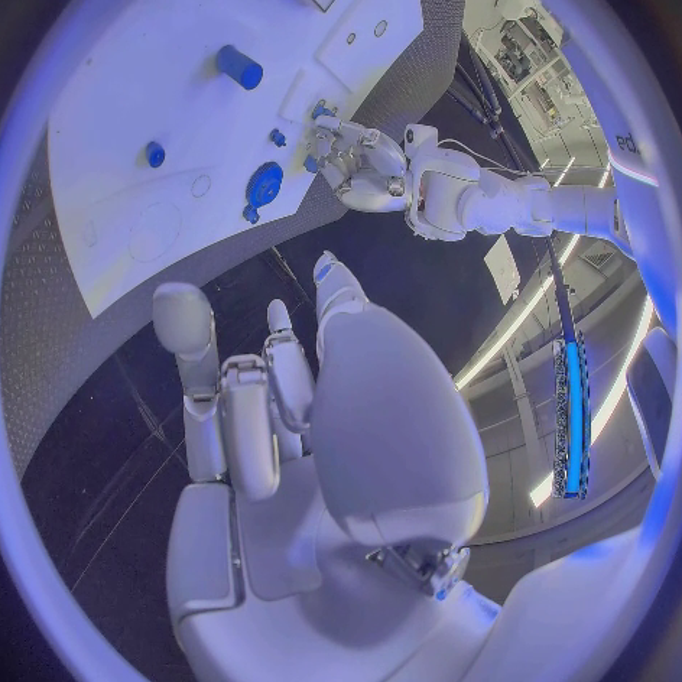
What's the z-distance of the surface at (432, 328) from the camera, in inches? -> 43.3 inches
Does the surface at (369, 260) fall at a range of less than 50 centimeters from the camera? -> Nope
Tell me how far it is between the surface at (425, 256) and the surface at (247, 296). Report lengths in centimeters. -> 96.8 centimeters
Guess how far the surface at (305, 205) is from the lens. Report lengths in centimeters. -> 42.2 centimeters
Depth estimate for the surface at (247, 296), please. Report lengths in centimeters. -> 87.1 centimeters
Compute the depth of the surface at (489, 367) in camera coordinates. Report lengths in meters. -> 2.069 meters
